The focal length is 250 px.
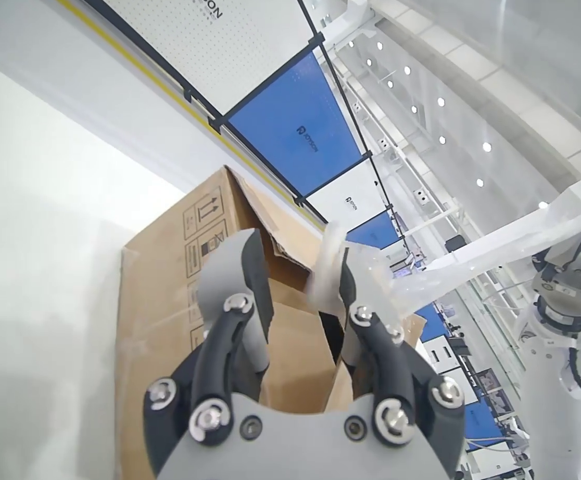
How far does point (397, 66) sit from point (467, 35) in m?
1.88

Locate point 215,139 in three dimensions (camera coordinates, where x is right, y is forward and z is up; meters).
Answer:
(-0.636, 2.163, 0.851)

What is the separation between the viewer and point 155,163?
1.39 metres

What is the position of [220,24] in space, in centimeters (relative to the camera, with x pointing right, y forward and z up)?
(-49.0, 174.2, 149.0)

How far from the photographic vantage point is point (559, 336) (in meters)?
0.25

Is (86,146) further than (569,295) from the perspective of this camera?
Yes

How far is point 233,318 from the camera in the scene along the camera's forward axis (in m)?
0.08

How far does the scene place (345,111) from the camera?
2.52 meters

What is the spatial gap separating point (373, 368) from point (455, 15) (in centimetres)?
737.8

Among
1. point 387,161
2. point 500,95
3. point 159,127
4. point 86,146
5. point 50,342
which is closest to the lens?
point 50,342

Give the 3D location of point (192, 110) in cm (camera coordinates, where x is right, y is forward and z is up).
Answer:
(-79.4, 207.7, 104.9)

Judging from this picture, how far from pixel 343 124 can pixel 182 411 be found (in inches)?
114.20

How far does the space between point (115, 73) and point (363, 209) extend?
327.1cm

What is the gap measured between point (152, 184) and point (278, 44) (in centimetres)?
209.6

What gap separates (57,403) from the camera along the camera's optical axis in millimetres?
175

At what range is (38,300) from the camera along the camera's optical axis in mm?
200

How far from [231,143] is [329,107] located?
1.01 meters

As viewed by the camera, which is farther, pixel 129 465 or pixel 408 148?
pixel 408 148

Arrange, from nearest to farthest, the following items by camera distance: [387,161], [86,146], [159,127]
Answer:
1. [86,146]
2. [159,127]
3. [387,161]

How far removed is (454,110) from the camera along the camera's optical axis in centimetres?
543.1

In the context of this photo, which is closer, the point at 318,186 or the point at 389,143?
the point at 318,186

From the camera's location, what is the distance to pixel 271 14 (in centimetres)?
176.1

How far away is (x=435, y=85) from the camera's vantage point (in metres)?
5.63
